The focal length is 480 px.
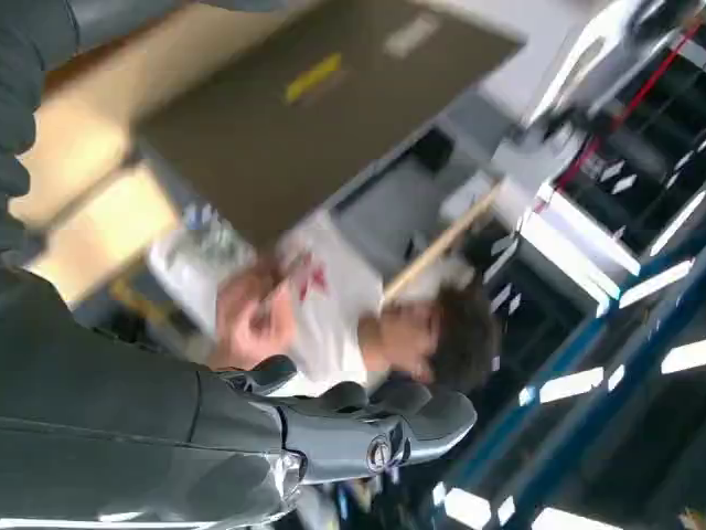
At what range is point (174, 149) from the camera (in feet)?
1.592

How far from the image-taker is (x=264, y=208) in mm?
416

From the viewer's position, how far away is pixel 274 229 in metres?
0.400

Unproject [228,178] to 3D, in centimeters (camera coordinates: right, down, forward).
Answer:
(-11.6, -8.1, 44.7)

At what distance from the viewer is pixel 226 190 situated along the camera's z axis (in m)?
0.438

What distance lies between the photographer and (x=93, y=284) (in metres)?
0.664

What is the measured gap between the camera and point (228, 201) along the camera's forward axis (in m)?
0.429

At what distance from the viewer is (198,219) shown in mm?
738

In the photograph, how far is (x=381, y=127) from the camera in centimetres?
44.9

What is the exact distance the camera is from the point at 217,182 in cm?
44.5

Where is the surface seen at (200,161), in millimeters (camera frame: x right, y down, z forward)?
(-150, -101, 468)
